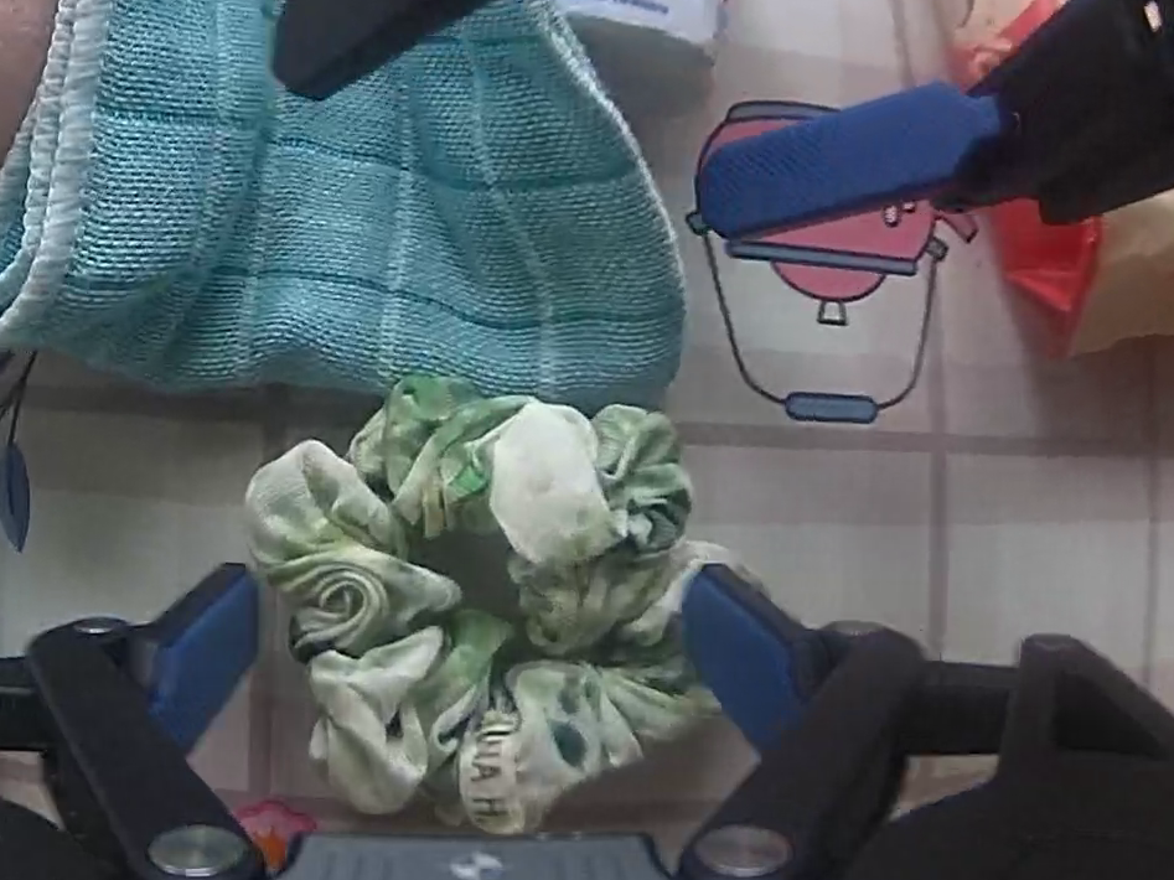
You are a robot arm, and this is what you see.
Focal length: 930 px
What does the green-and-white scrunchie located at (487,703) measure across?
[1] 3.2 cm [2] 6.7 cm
2

